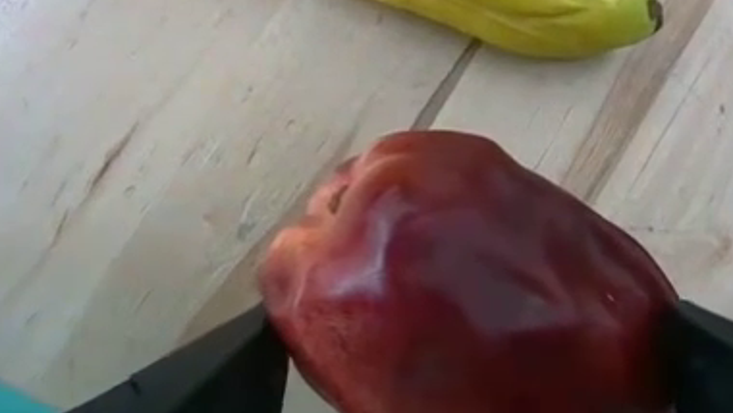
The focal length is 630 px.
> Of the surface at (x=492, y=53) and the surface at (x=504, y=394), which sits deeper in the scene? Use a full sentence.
In terms of distance to the camera, between the surface at (x=492, y=53) and the surface at (x=504, y=394) the larger belongs to the surface at (x=492, y=53).
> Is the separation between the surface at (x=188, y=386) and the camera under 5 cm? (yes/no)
no
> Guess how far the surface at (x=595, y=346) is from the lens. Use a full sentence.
The surface at (x=595, y=346) lies at roughly 8.7 cm from the camera.
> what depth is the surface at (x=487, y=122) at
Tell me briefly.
The depth of the surface at (x=487, y=122) is 14.6 cm.
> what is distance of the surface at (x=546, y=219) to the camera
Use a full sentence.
The camera is separated from the surface at (x=546, y=219) by 9.2 cm.
